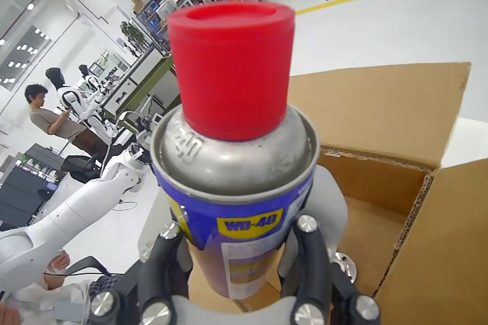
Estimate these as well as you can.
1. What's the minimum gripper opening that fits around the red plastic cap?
3.1cm
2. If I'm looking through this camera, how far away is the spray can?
Roughly 6.2cm.
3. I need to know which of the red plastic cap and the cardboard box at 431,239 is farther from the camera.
The cardboard box.
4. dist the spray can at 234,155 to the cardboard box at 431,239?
20.0cm or so.
